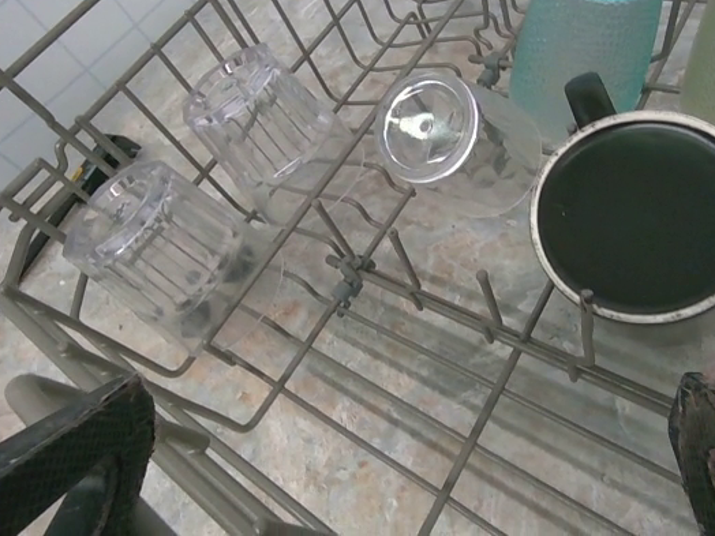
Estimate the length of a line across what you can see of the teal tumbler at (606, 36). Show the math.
True span ~ 6.6 cm
Edges: (525, 15), (652, 49)
Apparent span = sqrt((652 - 525)**2 + (49 - 15)**2) = 131 px
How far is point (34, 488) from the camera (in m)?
0.067
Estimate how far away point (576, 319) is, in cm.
29.8
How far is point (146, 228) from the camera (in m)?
0.261
